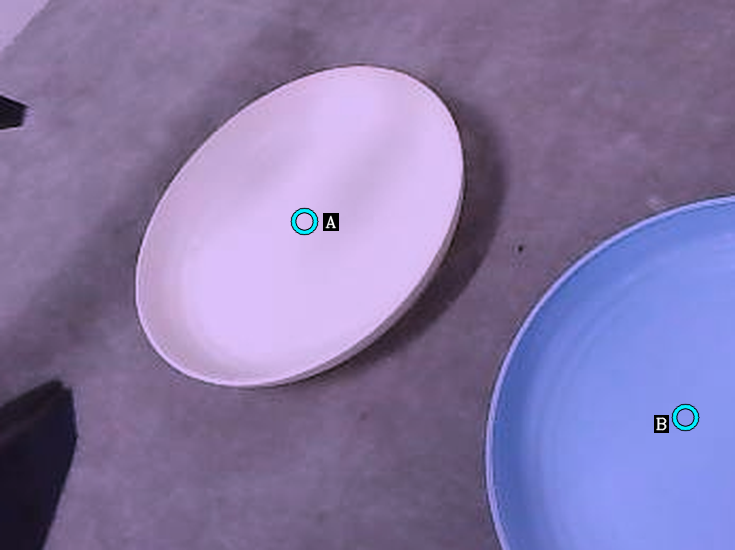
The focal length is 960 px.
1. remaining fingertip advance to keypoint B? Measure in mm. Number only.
212
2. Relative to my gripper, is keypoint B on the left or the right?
right
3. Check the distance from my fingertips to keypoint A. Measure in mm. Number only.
410
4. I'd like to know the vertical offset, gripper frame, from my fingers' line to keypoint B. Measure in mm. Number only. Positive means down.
151
